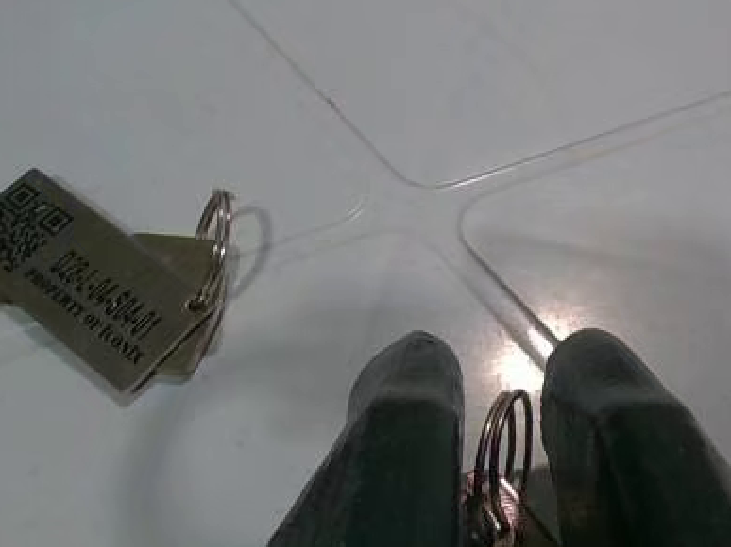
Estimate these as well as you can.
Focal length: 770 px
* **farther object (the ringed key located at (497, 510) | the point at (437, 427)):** ringed key located at (497, 510)
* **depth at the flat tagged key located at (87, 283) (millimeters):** 130
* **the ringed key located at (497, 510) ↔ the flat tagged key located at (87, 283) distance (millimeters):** 75
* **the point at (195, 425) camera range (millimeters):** 115
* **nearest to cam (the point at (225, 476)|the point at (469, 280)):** point at (225, 476)
